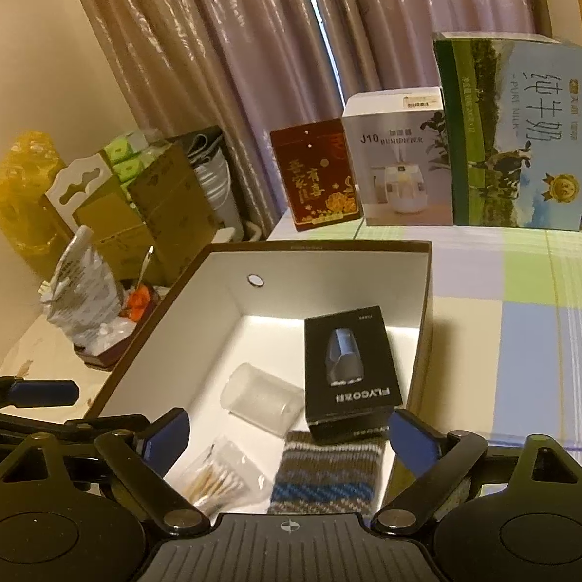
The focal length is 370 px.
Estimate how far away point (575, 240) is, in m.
0.381
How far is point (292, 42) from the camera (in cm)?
103.0
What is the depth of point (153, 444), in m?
0.099
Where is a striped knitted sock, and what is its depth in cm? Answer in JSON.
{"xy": [318, 478], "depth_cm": 27.4}
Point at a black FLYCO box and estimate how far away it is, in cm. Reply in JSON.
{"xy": [353, 392], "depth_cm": 28.4}
